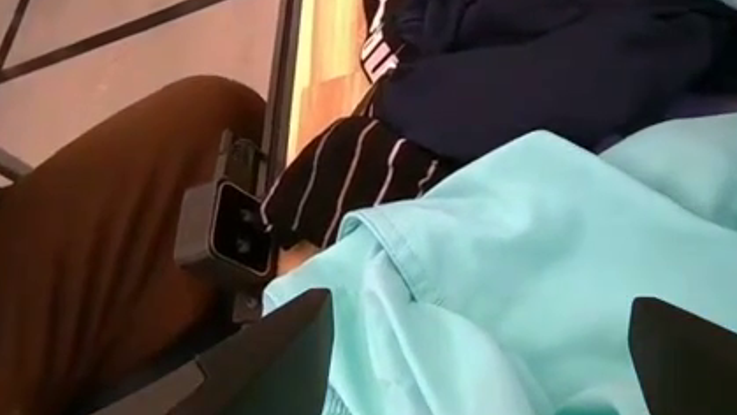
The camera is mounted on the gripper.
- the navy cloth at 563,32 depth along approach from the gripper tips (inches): 7.7
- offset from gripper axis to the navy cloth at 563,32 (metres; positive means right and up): [0.053, 0.044]
